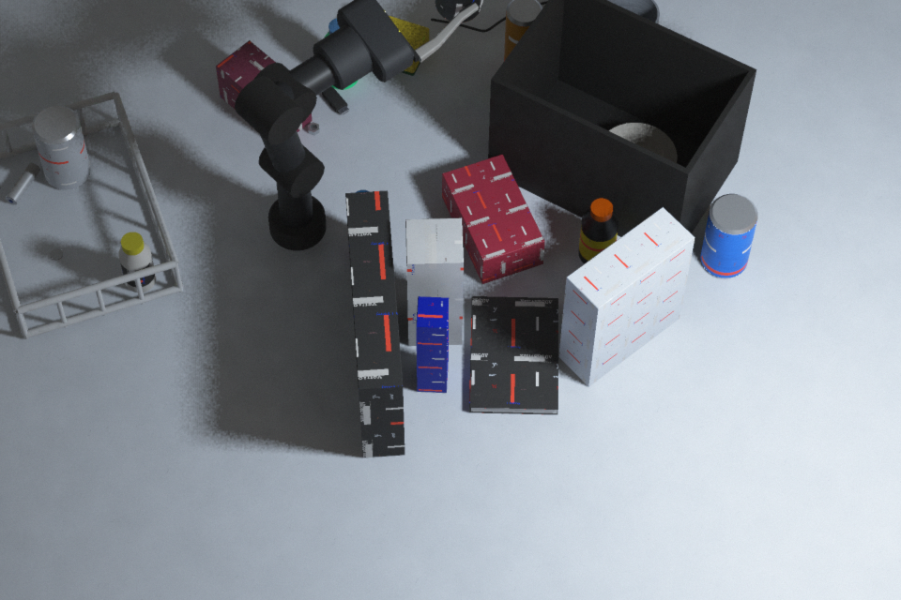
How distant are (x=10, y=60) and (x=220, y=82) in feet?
1.073

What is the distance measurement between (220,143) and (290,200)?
0.750 feet

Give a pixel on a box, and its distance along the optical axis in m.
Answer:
(432, 344), 2.834 m

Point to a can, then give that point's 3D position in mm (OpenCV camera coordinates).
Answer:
[728,235], at (375, -87, 2944)

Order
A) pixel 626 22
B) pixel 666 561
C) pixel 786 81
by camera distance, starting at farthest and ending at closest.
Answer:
pixel 786 81, pixel 626 22, pixel 666 561

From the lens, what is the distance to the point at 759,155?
314.9 cm

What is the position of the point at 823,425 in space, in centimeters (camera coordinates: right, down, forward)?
(50.0, 16.8, 292.5)

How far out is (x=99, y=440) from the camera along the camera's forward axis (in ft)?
9.542

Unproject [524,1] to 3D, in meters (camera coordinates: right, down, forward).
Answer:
(0.105, -0.427, 3.121)

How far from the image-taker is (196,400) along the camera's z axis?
2.939 meters

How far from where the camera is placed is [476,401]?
2922 mm

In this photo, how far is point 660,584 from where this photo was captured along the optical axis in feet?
9.204

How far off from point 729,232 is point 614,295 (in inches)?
9.62

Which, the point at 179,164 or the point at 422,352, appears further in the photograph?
the point at 179,164

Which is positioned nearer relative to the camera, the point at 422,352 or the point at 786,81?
the point at 422,352

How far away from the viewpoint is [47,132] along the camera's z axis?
3015mm

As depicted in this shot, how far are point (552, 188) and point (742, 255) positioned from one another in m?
0.286

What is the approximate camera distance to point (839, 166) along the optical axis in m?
3.140

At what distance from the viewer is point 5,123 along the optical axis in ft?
10.101
